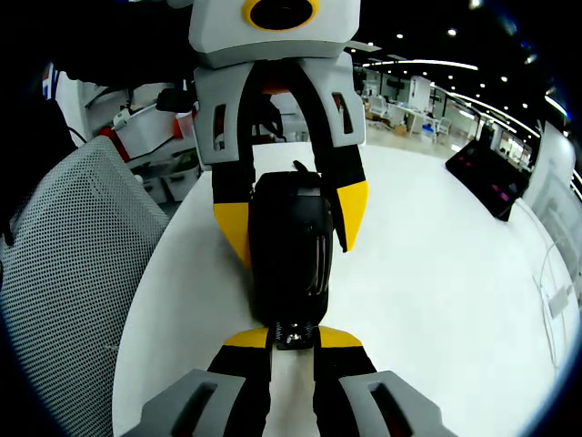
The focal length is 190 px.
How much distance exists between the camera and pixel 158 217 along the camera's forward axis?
22.6 cm

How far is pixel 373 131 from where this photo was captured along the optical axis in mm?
2860

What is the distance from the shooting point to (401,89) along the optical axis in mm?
3548

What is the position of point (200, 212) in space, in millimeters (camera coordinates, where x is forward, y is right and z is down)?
(232, -121, -25)

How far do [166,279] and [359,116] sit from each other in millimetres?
206

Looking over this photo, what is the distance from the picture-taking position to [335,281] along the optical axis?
0.514 ft

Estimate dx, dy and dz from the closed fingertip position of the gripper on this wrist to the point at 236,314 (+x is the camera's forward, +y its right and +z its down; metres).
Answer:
(0.010, -0.047, 0.003)

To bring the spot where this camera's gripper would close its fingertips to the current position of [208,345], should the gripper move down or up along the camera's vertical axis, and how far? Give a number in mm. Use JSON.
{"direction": "down", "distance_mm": 22}

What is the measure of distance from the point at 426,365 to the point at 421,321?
0.039 metres

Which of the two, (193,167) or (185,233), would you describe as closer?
(185,233)

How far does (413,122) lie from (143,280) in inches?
170.29

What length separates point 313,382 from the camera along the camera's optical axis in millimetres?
98

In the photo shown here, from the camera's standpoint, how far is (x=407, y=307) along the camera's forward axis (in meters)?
0.133

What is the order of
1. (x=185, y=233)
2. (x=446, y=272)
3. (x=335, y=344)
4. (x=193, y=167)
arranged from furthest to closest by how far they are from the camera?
(x=193, y=167), (x=185, y=233), (x=446, y=272), (x=335, y=344)

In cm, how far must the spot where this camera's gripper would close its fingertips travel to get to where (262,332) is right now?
3.9

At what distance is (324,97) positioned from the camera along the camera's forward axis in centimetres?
8.5

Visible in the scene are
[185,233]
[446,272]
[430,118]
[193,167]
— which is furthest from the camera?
[430,118]

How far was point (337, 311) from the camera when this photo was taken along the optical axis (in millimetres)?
136

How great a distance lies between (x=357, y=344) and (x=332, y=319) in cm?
5.5

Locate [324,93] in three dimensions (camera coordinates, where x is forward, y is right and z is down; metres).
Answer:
(0.083, 0.017, -0.074)

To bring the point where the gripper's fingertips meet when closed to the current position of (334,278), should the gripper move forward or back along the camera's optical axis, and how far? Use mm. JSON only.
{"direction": "forward", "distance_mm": 34}

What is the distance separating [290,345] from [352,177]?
0.112m

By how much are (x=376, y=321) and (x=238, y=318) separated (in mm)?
107

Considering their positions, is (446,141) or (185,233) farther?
(446,141)

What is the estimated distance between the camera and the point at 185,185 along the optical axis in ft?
4.153

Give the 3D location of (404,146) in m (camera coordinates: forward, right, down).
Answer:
(2.425, 1.736, -1.330)

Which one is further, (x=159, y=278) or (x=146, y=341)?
(x=159, y=278)
